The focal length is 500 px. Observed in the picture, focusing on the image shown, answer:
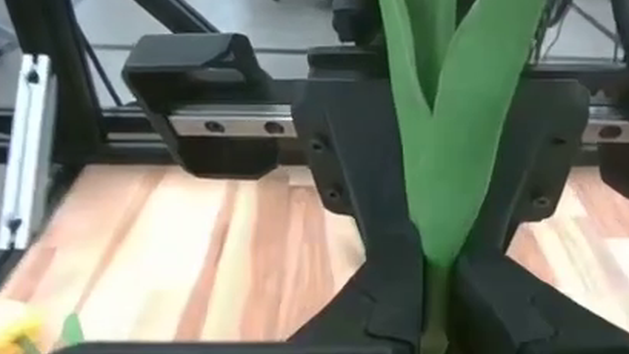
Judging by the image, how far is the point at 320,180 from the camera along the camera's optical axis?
0.15 meters

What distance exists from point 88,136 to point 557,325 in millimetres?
474

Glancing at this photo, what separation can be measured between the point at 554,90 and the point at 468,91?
4.8cm

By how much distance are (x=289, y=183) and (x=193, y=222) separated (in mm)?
89

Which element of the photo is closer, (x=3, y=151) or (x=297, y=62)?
(x=3, y=151)

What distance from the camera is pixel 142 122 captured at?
0.51 m

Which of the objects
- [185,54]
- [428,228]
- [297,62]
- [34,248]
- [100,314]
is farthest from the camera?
[297,62]

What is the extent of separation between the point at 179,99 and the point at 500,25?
11.7 cm

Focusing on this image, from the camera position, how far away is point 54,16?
408mm

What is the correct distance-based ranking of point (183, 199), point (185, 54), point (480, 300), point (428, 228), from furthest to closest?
point (183, 199) > point (185, 54) > point (428, 228) > point (480, 300)

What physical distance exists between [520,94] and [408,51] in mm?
42

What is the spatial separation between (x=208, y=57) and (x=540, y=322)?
0.385 ft

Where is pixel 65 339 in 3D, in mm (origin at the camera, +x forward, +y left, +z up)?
(337, 153, -100)

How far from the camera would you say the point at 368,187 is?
12.6 cm

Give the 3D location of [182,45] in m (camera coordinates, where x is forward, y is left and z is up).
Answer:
(0.154, 0.039, 0.040)

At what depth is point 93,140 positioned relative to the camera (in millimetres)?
475

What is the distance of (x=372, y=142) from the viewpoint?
127 mm

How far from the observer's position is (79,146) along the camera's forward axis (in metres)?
0.47

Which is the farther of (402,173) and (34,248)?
(34,248)

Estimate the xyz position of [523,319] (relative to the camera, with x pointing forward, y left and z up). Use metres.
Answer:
(0.062, -0.027, -0.018)

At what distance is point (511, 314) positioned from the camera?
0.06m

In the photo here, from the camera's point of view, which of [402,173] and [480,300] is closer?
[480,300]

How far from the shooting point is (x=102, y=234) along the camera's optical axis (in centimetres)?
41.3
